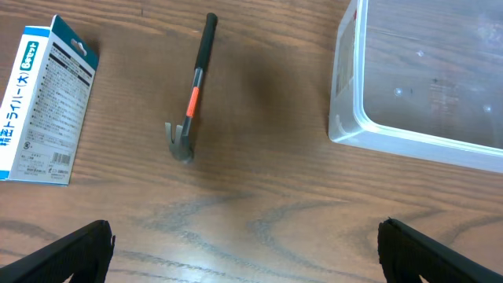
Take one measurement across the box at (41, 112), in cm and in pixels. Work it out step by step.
Physical span ≈ 14.5 cm
Edge pixels: (25, 181), (64, 22)
Apparent span = √((64 - 25)² + (181 - 22)²) = 164 px
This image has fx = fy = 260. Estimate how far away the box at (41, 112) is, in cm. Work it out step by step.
Distance from the camera = focal length · physical span / apparent span = 260 · 14.5 / 164 = 23.0 cm
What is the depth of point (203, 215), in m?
0.269
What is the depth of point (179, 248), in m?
0.260
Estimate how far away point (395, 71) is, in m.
0.325
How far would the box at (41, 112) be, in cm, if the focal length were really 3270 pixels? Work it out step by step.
Distance from the camera = focal length · physical span / apparent span = 3270 · 14.5 / 164 = 289.1 cm
